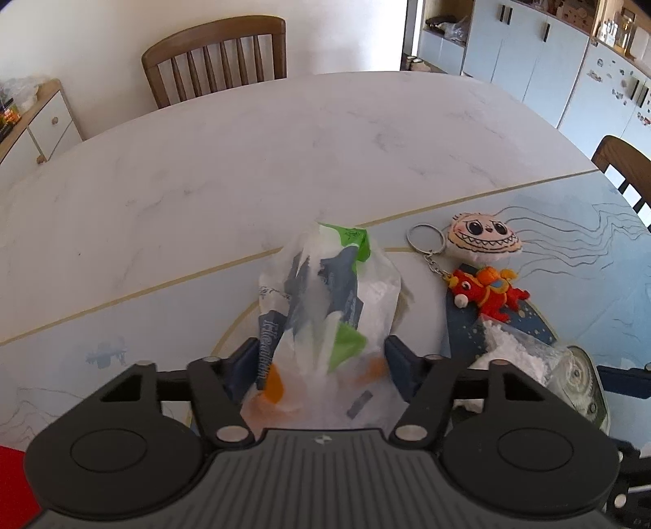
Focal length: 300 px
Is it the case that the point at (108, 224) is closer to the camera than the point at (172, 405)?

no

Which has the larger depth value, the point at (286, 125) or the point at (273, 176)?

The point at (286, 125) is further.

Between the point at (173, 362) and the point at (538, 140), which is further from where the shot was taken?

The point at (538, 140), by depth.

camera to the point at (187, 163) distance pls

26.2 cm, roughly.

What is the Euclidean distance between the point at (187, 163) and the point at (273, 176)?

roughly 9.4 cm

